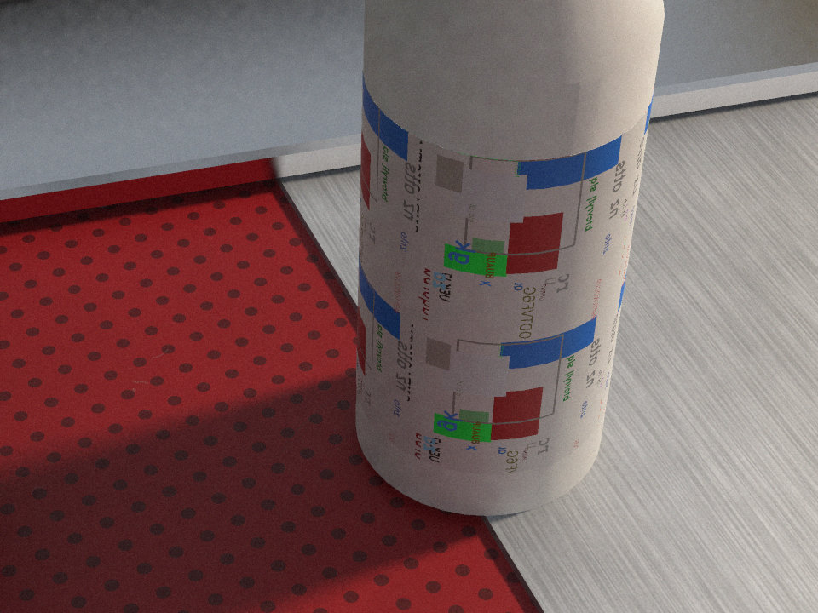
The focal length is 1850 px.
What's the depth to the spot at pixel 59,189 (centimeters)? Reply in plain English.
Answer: I'd say 52.5 cm.
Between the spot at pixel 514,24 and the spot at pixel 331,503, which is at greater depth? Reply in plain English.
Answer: The spot at pixel 331,503 sits farther back.
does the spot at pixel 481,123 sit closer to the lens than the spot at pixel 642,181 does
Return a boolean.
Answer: True
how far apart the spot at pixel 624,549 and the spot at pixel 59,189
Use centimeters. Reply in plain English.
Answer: My estimate is 19.4 cm.
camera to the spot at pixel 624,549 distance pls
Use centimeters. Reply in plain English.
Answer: 44.7 cm.
